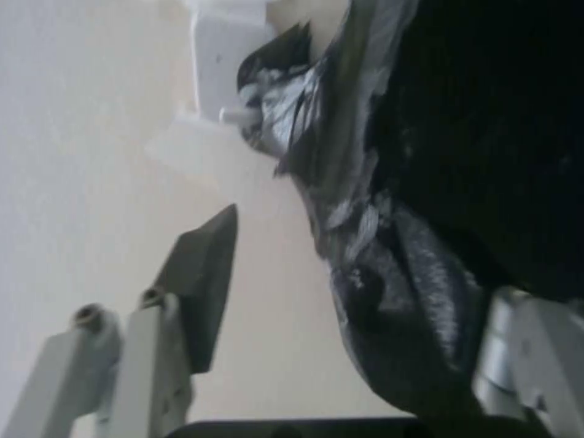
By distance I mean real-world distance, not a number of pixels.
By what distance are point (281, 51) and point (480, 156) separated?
9.6cm

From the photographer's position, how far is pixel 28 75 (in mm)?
209

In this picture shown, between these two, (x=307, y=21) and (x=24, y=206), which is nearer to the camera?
(x=307, y=21)

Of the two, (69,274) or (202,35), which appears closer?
(202,35)

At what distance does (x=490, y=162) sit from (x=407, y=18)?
0.156 ft

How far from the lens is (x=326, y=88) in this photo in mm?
116

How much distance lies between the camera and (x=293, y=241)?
23.0 cm

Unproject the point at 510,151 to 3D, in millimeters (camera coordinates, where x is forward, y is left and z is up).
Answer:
(102, -76, 18)

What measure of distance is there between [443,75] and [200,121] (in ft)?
0.493

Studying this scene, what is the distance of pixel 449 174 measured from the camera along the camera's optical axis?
10.8 centimetres

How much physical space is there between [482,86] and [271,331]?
8.91 inches

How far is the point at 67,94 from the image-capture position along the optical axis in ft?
0.687

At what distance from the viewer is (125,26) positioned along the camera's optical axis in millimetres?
177

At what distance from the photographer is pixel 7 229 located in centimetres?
29.4

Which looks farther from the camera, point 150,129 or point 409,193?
point 150,129

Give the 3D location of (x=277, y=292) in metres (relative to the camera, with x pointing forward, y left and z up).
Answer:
(0.256, 0.012, -0.047)

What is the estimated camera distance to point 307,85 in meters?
0.124

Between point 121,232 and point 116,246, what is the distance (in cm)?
1.7

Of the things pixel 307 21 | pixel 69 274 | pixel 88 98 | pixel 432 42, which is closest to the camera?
pixel 432 42

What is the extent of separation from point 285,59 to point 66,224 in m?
0.248

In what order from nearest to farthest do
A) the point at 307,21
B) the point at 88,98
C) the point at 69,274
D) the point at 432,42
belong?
the point at 432,42 < the point at 307,21 < the point at 88,98 < the point at 69,274

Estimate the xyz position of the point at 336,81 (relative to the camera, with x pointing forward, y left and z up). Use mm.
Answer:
(113, -17, 39)

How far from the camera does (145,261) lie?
0.896ft
